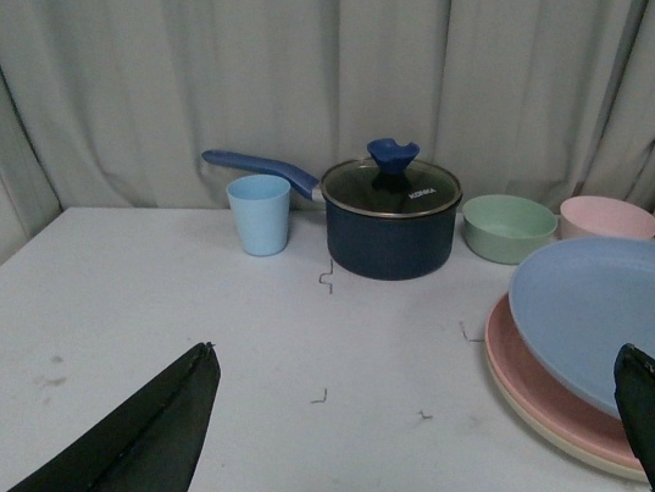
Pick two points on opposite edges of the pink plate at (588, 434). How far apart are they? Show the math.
Physical span ≈ 15.6 cm
Opposite edges: (487, 325), (620, 475)
Span in the image = √((620 - 487)² + (475 - 325)²) = 200 px
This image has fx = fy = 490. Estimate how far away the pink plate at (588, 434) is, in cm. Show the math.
Depth = focal length × physical span / span in the image = 490 × 15.6 / 200 = 38.2 cm
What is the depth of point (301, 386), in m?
0.43
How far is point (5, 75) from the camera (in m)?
0.58
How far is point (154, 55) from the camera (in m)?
0.56
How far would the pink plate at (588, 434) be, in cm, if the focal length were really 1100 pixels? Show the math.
Depth = focal length × physical span / span in the image = 1100 × 15.6 / 200 = 85.8 cm
